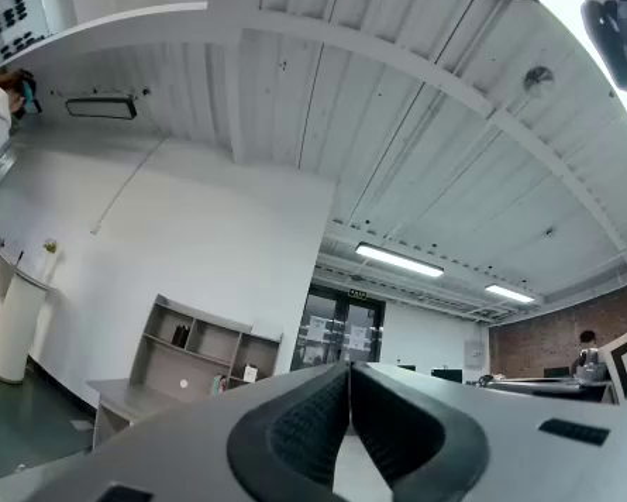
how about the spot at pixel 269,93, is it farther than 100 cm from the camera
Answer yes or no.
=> yes
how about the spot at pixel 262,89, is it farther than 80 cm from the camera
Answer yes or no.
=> yes
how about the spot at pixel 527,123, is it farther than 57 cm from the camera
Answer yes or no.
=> yes
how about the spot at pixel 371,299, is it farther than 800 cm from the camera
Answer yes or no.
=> no
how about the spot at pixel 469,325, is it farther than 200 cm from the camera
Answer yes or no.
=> yes
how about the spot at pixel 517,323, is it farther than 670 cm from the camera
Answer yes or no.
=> no
